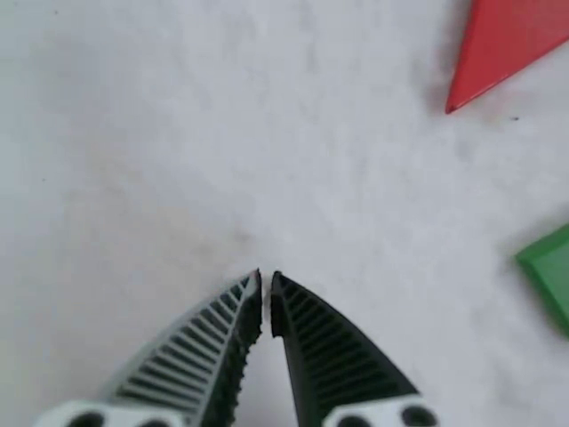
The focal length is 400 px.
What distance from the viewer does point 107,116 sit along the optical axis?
14.8 centimetres

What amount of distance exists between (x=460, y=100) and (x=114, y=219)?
0.124 m

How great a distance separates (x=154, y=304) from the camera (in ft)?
0.490

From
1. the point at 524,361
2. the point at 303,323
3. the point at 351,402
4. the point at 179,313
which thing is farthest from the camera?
the point at 179,313

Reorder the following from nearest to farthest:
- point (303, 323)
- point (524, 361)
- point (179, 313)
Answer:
point (303, 323) → point (524, 361) → point (179, 313)

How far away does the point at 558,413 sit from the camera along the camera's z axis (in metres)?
0.126

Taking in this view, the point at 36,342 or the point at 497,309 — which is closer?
the point at 497,309

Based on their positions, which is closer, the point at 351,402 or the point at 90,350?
the point at 351,402

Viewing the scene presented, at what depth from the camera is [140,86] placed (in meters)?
0.145

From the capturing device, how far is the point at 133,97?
0.478 ft

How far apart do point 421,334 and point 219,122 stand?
0.099 m

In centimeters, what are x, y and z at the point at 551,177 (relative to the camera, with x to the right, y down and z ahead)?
(8.1, -1.1, 12.2)

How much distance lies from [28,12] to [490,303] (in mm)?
195

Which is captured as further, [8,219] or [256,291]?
[8,219]

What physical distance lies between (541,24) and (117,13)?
136mm

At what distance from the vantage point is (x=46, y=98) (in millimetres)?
152

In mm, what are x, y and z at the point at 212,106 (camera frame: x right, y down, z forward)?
(-25, -38, 140)

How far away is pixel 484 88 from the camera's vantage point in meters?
0.115

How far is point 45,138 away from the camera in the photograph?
15.4 centimetres

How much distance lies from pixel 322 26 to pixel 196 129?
0.178ft

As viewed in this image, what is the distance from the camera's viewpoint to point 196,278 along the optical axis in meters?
0.146

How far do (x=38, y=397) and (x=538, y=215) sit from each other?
196 mm

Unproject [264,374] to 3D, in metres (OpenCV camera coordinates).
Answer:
(-0.007, 0.056, 0.143)
